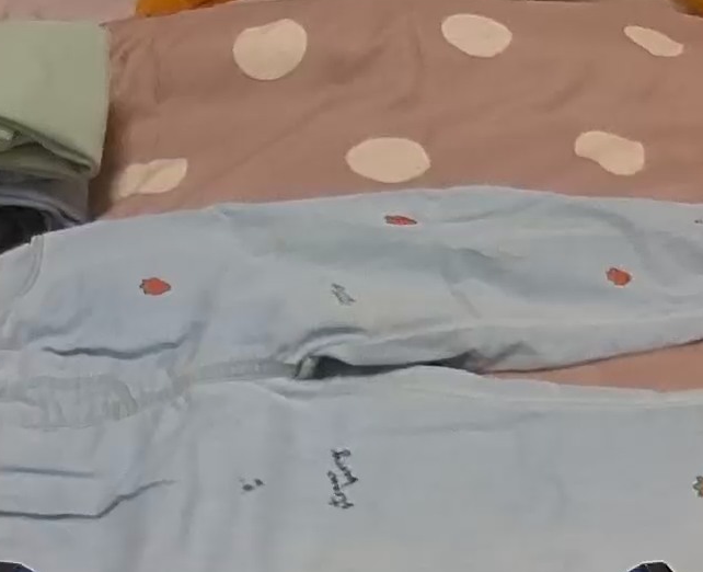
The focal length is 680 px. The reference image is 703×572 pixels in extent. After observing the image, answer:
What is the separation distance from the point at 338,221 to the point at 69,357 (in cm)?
19.0

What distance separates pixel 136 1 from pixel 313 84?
11.72 inches

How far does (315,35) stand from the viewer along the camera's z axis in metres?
0.609

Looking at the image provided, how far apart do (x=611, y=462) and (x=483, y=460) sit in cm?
6.5

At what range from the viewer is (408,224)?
444 mm

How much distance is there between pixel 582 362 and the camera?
1.209 ft

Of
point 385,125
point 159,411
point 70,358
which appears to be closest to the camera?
point 159,411

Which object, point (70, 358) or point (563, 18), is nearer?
point (70, 358)

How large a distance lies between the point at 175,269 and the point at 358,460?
0.178 m

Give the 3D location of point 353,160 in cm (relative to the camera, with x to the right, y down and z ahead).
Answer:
(0.2, -10.3, 54.6)

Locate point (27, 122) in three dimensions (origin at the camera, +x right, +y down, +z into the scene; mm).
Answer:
(-207, -111, 394)

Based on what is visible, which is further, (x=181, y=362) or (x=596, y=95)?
(x=596, y=95)

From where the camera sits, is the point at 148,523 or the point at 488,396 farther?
the point at 488,396

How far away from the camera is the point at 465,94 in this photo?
0.599 m

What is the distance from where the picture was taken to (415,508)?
0.287 m

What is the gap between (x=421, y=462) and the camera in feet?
1.002

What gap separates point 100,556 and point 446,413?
177mm

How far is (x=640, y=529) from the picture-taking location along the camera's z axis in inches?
10.79

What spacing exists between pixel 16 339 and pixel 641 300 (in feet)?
1.256

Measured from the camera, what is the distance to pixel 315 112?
590 mm

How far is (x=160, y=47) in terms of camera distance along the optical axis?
1.991ft

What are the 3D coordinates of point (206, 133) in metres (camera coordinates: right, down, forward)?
(-0.126, -0.136, 0.576)

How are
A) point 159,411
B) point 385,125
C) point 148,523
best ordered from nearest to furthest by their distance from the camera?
point 148,523 → point 159,411 → point 385,125
